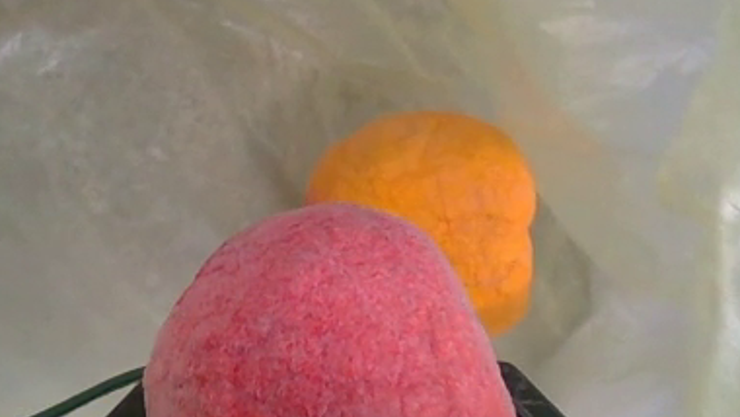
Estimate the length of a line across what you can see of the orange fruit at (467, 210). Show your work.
True span ≈ 5.7 cm
Edge pixels: (357, 131), (532, 258)
Apparent span = √((532 − 357)² + (258 − 131)²) = 216 px
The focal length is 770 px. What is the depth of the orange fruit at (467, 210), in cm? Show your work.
Distance = focal length × true span ÷ apparent span = 770 × 5.7 ÷ 216 = 20.3 cm
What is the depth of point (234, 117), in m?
0.24
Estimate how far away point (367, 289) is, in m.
0.08
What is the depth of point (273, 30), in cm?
25.3
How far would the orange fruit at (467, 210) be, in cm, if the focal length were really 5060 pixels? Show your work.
Distance = focal length × true span ÷ apparent span = 5060 × 5.7 ÷ 216 = 133.5 cm
